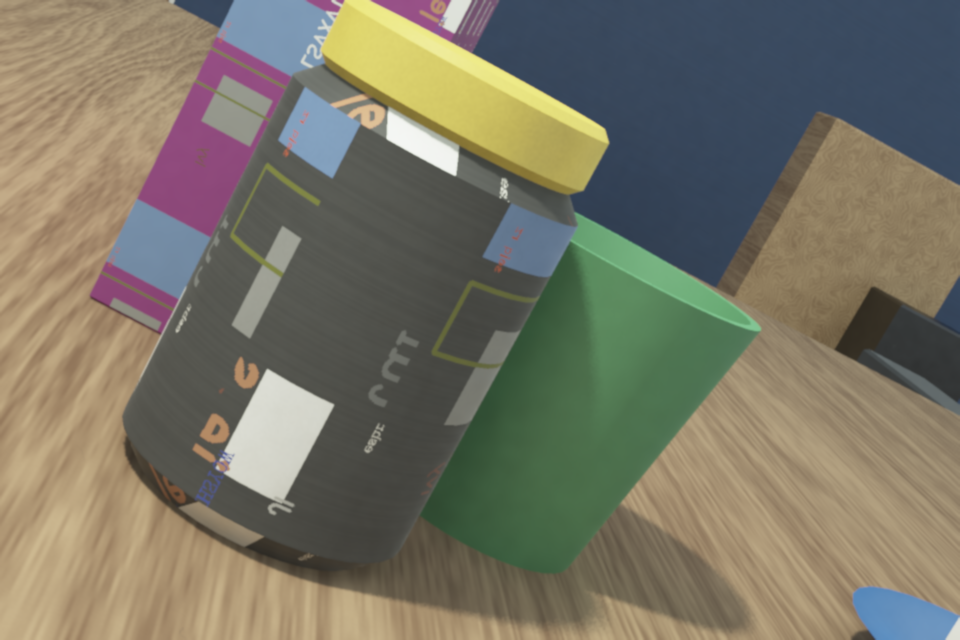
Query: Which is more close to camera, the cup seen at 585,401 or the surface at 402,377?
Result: surface at 402,377
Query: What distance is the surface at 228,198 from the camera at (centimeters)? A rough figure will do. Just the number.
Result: 40
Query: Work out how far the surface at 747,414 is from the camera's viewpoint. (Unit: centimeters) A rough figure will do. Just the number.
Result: 80
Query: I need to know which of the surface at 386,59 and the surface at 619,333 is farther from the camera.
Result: surface at 619,333
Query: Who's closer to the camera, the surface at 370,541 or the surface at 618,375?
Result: surface at 370,541
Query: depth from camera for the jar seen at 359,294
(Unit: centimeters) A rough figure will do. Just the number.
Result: 29
